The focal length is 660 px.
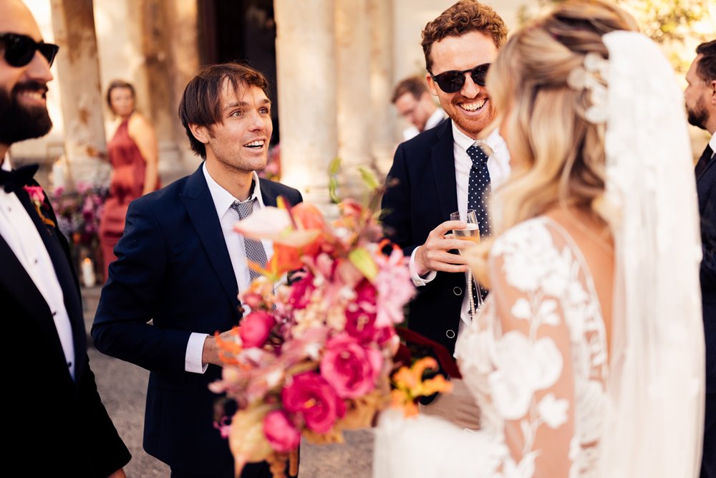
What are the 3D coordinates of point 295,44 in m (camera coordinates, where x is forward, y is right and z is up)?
(6.23, -0.59, 1.83)

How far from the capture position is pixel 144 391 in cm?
543

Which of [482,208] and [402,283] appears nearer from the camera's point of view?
[402,283]

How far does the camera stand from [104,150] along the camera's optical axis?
7816 mm

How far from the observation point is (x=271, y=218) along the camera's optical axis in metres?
1.58

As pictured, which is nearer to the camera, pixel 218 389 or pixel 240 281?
pixel 218 389

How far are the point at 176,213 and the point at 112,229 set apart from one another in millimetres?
4518

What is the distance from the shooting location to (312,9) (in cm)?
614

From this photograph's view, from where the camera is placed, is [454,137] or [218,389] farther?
[454,137]

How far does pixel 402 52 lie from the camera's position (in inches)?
390

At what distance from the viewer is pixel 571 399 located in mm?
1488

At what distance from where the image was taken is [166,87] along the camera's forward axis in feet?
30.7

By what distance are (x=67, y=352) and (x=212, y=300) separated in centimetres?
58

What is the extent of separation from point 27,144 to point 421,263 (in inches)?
302

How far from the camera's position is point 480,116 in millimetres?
2742

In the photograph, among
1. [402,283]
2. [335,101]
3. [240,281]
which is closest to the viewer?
[402,283]

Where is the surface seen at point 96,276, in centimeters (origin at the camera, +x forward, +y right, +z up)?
(741, -293, -42)

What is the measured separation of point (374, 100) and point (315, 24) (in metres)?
3.86

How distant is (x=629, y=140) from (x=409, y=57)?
868 cm

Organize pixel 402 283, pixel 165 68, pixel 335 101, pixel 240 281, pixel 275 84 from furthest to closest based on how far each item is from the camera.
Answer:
pixel 275 84 > pixel 165 68 > pixel 335 101 > pixel 240 281 > pixel 402 283

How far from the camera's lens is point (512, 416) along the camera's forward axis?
4.92 ft

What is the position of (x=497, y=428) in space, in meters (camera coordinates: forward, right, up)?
(1.57, 0.33, -0.45)

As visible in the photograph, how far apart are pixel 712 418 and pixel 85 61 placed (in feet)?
23.2
